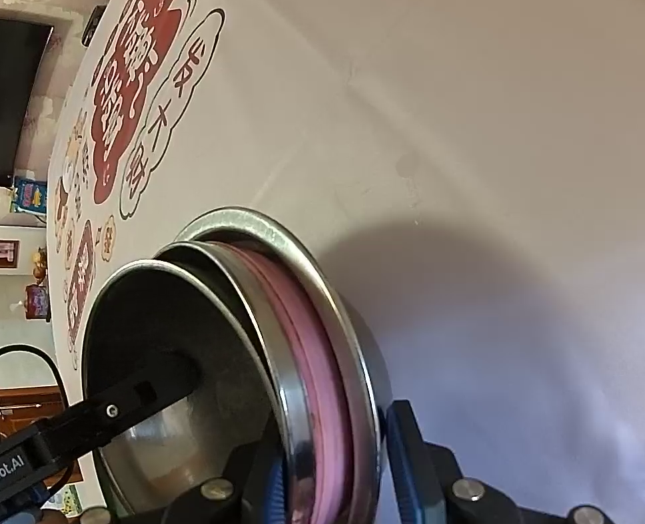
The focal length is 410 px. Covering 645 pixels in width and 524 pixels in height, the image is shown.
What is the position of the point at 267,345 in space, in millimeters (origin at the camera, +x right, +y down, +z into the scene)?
(-12, 18, 88)

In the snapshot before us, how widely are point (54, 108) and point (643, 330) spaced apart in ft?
8.63

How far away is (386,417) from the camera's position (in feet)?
0.32

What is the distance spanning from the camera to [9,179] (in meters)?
2.00

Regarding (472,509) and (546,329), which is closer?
(472,509)

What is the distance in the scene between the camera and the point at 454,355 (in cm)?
12.9

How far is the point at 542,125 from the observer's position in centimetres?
11.3

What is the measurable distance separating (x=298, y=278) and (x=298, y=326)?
0.049 feet

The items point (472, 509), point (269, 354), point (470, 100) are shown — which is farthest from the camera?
point (470, 100)

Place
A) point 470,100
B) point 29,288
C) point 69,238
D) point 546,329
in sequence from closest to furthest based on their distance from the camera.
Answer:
point 546,329 < point 470,100 < point 69,238 < point 29,288

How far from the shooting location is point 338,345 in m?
0.10

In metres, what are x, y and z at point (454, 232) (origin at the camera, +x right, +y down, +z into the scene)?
(0.045, -0.011, 0.134)

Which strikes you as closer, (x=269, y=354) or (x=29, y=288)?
(x=269, y=354)

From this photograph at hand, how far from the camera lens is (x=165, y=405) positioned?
144 mm

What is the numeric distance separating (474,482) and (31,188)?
287.5 cm

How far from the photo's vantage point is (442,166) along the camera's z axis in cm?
13.8

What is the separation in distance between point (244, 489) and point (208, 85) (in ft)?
0.89

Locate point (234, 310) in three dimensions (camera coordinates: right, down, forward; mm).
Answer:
(-21, 11, 95)

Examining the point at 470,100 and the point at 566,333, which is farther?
the point at 470,100

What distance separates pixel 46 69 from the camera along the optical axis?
168.6 cm

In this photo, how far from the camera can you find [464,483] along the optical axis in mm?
71

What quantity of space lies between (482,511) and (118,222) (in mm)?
414

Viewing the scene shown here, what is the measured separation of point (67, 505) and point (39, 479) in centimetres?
352.7
